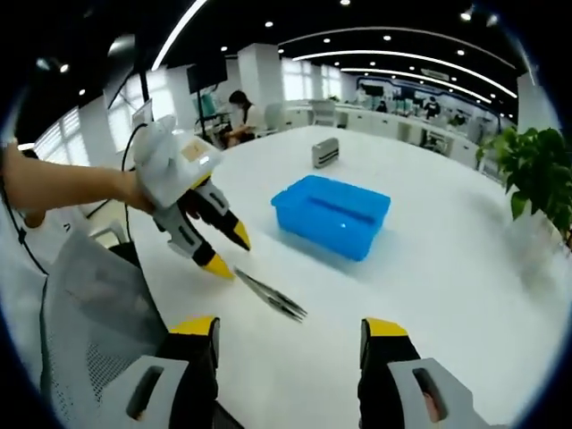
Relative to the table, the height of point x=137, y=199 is 14.1 cm.
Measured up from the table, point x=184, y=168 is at 16.2 cm.
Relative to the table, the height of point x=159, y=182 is 16.0 cm.
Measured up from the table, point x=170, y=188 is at 15.1 cm.
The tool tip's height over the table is 7.7 cm.
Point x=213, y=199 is 9.5 cm above the table.
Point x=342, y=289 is 0.0 cm above the table.
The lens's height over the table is 20.5 cm.
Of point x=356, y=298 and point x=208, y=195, point x=208, y=195 is higher.
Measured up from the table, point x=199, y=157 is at 16.6 cm.
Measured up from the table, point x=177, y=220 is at 10.6 cm.
